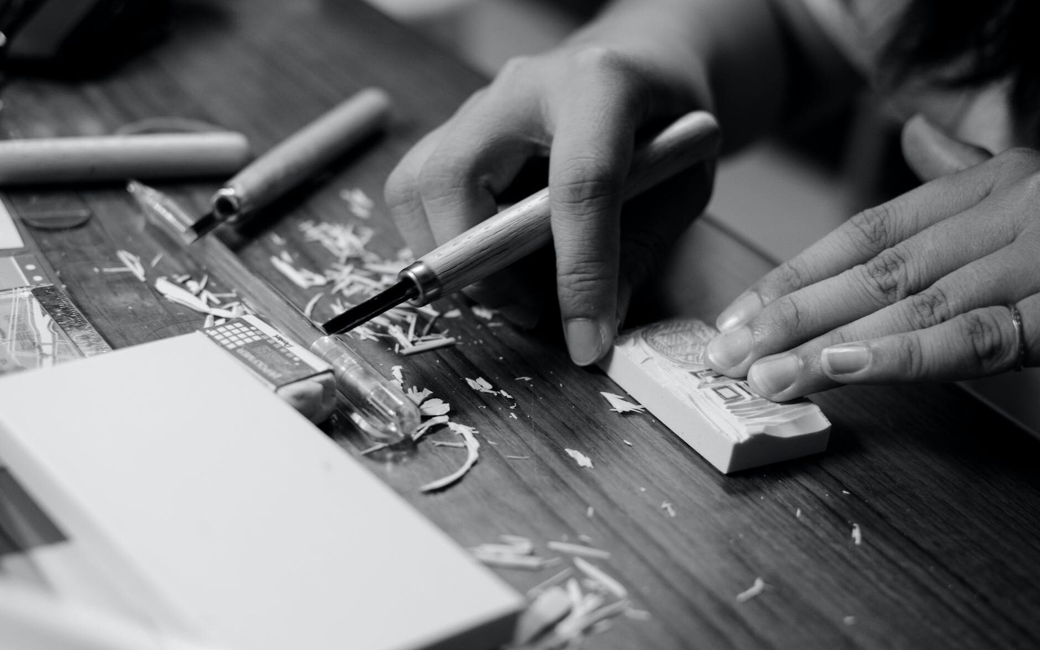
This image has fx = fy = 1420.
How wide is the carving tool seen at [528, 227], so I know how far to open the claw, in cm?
1.4
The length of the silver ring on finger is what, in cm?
1.7
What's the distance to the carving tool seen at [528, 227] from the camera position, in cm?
40.0
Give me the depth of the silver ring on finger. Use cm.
37.4
